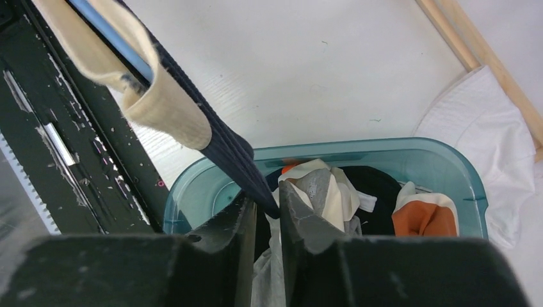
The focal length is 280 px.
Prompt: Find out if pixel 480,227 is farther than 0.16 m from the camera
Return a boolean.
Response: true

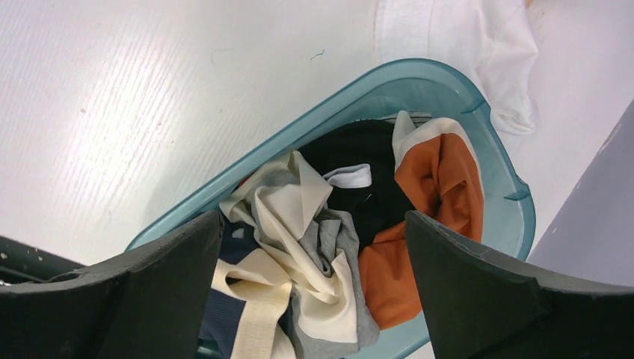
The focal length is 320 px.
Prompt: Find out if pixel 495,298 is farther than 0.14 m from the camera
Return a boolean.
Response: false

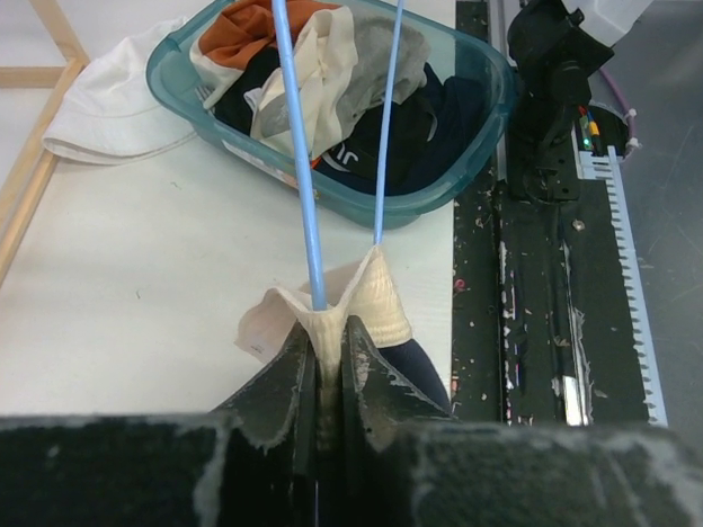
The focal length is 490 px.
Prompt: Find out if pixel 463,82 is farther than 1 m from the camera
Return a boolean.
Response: false

